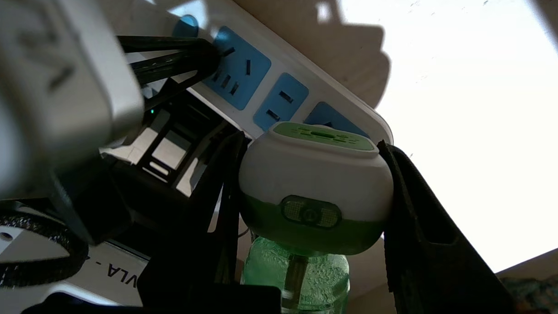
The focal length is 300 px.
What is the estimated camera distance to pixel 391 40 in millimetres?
205

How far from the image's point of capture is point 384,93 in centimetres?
22.4

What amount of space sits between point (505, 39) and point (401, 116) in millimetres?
83

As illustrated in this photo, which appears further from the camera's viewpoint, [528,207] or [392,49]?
[528,207]

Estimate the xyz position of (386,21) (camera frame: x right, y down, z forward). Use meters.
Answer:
(0.073, -0.093, 0.199)

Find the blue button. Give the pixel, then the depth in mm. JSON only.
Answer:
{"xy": [188, 23], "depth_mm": 209}

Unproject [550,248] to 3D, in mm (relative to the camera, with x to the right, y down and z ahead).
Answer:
(263, 89, 277)

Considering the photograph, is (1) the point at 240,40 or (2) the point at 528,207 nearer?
(1) the point at 240,40

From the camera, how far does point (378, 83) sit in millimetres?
221

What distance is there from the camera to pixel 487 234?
0.279 m

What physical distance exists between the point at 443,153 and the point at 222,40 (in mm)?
198

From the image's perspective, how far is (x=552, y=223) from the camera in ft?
0.862

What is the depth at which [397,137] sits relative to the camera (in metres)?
0.240

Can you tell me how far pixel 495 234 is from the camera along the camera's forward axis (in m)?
0.278

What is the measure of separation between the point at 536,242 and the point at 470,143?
0.450 feet

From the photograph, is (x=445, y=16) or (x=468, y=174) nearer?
(x=445, y=16)

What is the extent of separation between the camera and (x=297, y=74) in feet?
0.691

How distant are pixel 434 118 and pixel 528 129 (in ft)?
0.238
